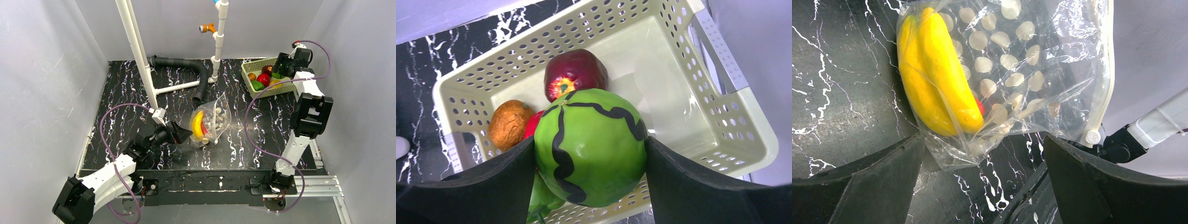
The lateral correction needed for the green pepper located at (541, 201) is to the left.
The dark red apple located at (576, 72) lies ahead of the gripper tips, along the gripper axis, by 8 centimetres.
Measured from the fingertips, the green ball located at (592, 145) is 4 centimetres away.
